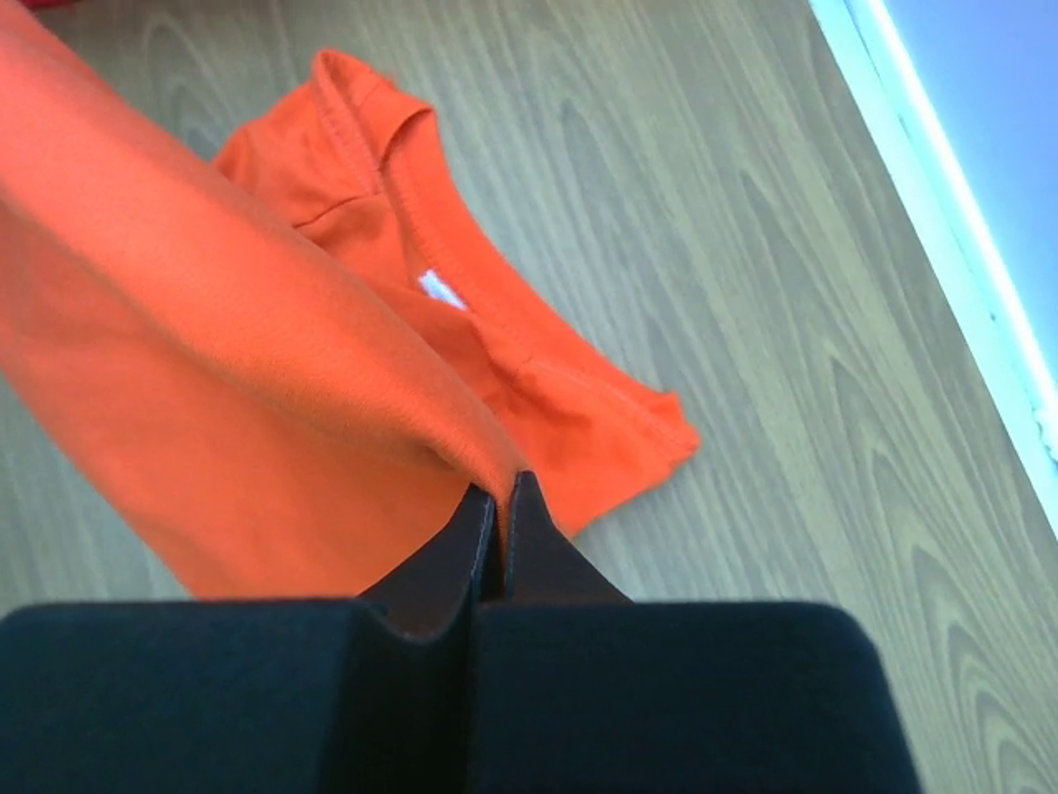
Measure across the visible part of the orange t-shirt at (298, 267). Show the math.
True size ≈ 19.5 cm
Endpoints: (73, 459), (438, 148)
Size in the image = √((438 - 73)² + (459 - 148)²) = 480 px
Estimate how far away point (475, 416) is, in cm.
14.3
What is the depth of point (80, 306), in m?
0.207
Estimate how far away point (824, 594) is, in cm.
28.0
